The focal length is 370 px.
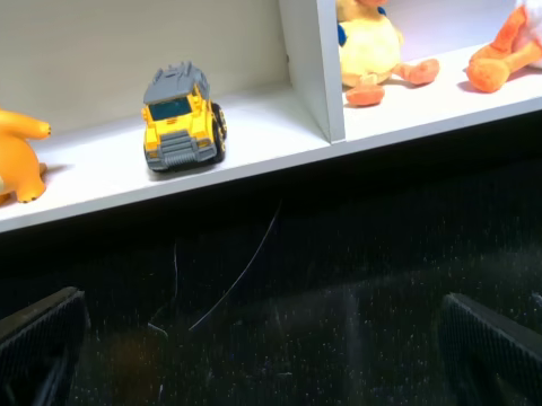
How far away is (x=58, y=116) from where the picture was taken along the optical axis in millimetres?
442

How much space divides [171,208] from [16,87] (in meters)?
0.237

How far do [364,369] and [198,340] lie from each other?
0.121m

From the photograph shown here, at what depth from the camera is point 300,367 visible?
0.246 metres

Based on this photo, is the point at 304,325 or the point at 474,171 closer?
the point at 304,325

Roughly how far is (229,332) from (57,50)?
0.371 metres

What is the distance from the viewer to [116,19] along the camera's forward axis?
394mm

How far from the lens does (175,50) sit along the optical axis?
1.381 ft

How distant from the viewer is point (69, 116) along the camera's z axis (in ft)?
1.459

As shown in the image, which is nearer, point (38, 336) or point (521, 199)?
point (38, 336)

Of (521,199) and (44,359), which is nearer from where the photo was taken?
(44,359)

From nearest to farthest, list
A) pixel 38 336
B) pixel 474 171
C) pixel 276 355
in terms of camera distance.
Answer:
pixel 38 336
pixel 276 355
pixel 474 171

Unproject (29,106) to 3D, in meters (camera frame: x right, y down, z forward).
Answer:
(-0.301, -0.121, 0.430)

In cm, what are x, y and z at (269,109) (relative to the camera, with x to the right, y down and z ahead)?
(-0.3, -9.8, 38.6)

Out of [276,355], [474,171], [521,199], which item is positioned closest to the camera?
[276,355]

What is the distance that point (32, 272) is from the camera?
38.0 cm

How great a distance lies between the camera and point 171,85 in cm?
29.0

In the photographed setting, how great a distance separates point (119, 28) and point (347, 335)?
1.289ft

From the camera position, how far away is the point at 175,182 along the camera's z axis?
0.981 ft

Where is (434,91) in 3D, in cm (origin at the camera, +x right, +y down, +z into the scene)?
(14.5, -10.0, 34.1)

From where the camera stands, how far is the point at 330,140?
304mm

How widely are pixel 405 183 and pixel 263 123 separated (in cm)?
16.7

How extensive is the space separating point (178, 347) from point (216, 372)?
39mm
